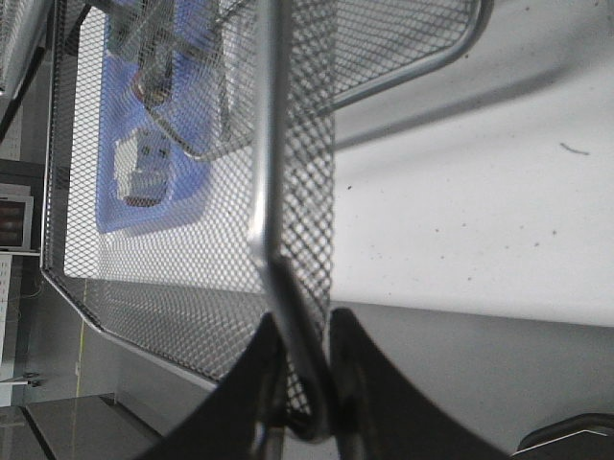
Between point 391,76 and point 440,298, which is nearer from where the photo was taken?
point 391,76

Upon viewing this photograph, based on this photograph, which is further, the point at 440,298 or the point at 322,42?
the point at 440,298

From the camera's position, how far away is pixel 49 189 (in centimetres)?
29.5

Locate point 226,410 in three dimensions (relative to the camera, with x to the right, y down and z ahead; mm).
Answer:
(-12, 29, 73)

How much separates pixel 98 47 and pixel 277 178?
269 mm

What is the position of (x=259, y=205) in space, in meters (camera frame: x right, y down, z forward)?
(-0.007, -0.002, 0.070)

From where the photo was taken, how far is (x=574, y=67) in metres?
0.172

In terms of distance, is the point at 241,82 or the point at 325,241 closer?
the point at 325,241

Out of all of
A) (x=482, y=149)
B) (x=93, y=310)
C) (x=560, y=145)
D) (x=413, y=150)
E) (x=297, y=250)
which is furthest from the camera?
(x=93, y=310)

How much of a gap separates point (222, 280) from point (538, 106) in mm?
144

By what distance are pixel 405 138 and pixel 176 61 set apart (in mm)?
134

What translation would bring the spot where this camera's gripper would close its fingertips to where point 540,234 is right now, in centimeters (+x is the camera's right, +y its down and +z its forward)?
(8.5, -2.6, 6.1)

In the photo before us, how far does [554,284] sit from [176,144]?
7.60 inches

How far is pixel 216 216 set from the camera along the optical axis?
22.0 centimetres

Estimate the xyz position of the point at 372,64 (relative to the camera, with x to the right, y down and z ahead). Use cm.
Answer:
(3.6, -8.1, 25.0)

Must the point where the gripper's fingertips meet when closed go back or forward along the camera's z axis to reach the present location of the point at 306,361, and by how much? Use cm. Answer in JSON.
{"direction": "back", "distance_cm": 3.2}

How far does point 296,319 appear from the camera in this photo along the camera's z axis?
7.9 cm

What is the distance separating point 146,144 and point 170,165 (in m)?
0.030

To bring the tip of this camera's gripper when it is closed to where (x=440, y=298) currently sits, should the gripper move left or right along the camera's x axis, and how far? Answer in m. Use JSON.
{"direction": "right", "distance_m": 0.057}

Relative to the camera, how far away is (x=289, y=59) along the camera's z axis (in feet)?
0.247

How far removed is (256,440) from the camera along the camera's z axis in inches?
2.57

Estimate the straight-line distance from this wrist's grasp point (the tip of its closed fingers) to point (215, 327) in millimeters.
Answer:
85

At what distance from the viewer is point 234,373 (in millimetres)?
85

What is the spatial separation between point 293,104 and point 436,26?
0.173 metres

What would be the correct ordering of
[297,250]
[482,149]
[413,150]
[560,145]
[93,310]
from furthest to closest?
[93,310] > [413,150] > [482,149] > [560,145] > [297,250]

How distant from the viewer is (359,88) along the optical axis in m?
0.192

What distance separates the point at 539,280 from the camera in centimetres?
17.7
